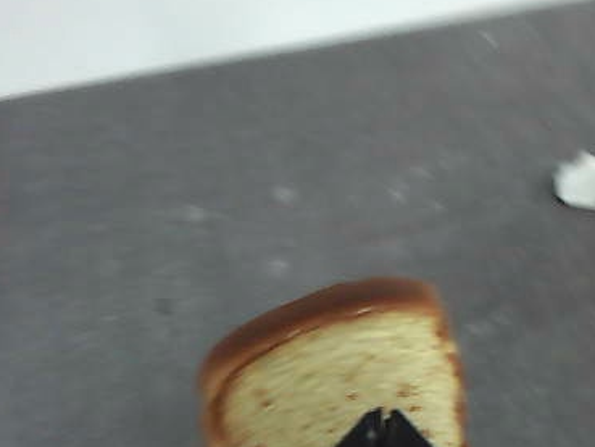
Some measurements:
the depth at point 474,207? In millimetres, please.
511 mm

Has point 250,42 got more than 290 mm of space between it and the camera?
yes

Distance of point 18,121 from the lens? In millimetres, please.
652 mm

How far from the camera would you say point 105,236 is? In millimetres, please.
536 mm

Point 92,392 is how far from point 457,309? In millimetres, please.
222 mm

